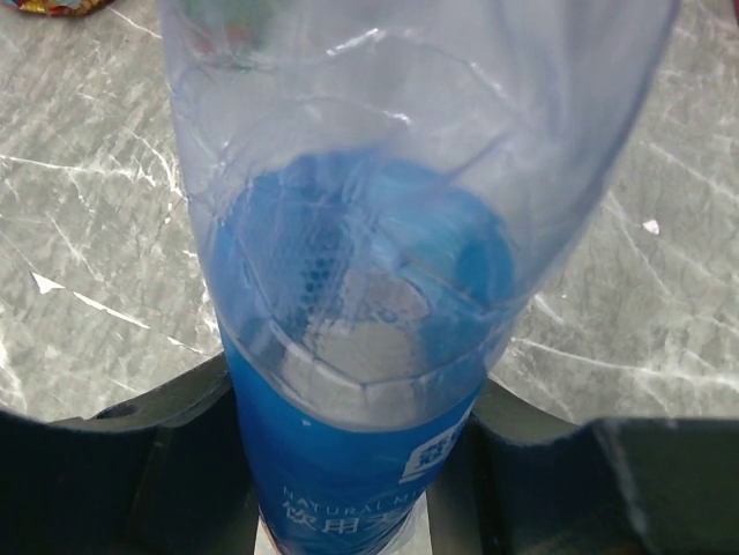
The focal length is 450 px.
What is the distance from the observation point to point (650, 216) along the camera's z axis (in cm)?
26.5

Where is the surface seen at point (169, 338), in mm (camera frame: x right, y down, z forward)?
(-122, 35, 275)

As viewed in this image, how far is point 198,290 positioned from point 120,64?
217mm

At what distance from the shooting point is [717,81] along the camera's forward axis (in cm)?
29.1

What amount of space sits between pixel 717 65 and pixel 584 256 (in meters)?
0.168

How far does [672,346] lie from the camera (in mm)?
240

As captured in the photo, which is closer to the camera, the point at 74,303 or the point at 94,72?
the point at 74,303

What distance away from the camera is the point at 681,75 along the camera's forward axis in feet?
0.970

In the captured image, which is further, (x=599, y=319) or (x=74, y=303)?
(x=74, y=303)

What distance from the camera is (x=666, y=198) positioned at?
0.879 ft

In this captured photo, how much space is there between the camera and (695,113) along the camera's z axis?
285 millimetres

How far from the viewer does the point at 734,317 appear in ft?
0.791

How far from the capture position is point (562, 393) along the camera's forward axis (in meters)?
0.238

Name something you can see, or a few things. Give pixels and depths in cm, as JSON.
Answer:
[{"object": "blue label", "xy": [335, 460], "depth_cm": 7.7}]

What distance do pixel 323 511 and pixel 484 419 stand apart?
0.036 metres

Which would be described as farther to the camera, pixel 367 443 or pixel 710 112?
pixel 710 112

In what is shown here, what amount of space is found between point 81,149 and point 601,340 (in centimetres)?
37.7

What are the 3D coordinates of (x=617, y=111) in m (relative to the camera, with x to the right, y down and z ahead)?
(0.162, -0.110, 0.291)
